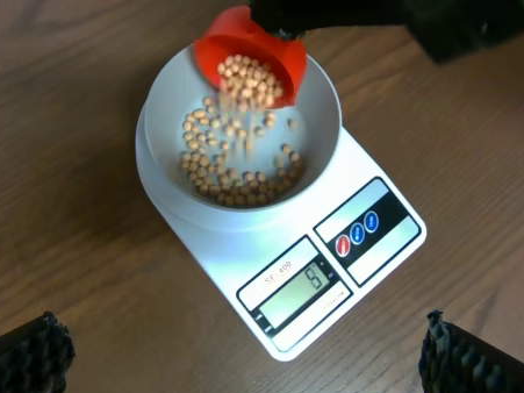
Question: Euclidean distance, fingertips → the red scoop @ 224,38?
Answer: Approx. 16.3 centimeters.

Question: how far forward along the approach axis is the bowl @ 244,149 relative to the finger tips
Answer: Approx. 18.8 centimeters.

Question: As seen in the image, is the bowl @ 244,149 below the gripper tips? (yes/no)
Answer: No.

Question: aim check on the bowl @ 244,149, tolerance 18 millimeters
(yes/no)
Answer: Yes.

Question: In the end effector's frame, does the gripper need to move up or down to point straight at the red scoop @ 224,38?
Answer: Up.

